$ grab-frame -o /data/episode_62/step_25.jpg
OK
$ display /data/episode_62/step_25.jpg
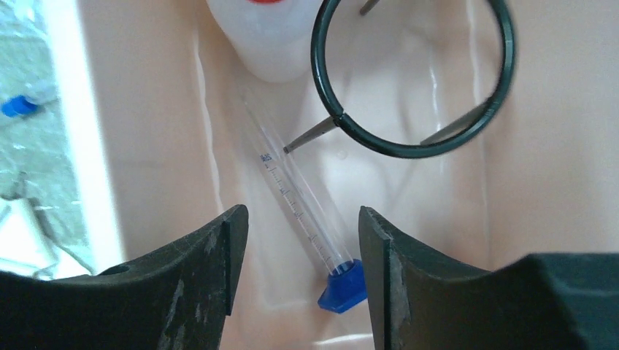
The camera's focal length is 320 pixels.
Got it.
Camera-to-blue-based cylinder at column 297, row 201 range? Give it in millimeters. 249
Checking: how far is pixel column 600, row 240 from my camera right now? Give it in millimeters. 158
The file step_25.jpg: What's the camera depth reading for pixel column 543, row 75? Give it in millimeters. 170
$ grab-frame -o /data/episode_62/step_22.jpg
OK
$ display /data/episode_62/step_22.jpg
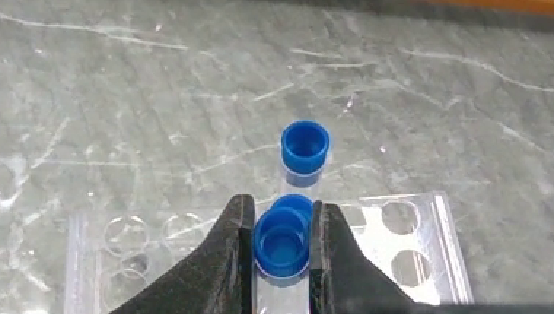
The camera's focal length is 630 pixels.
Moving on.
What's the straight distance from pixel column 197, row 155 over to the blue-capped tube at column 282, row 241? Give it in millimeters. 139
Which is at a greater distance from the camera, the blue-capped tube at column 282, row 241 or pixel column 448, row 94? pixel column 448, row 94
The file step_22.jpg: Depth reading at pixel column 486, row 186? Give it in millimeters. 274
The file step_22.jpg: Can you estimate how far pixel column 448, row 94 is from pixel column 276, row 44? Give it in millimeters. 85
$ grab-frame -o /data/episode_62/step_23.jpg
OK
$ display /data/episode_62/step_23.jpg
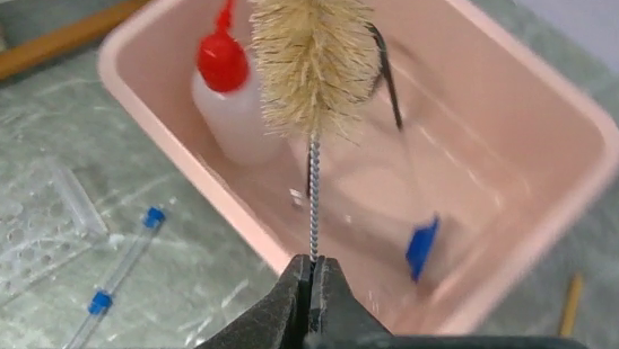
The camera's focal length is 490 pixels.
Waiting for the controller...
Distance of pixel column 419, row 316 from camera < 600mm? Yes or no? Yes
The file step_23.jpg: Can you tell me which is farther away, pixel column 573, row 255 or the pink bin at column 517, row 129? pixel column 573, row 255
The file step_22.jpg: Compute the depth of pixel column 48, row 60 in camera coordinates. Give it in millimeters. 285
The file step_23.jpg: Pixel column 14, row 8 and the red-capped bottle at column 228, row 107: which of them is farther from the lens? pixel column 14, row 8
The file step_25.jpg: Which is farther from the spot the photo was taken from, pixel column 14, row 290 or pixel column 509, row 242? pixel column 509, row 242
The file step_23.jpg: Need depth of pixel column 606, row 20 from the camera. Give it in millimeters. 438
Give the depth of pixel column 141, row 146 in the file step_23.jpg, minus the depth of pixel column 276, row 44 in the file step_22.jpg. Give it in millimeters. 165
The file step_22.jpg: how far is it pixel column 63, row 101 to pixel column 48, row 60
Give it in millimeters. 23
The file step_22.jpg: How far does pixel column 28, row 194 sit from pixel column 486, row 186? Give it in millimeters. 190
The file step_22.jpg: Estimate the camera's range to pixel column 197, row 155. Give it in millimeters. 269
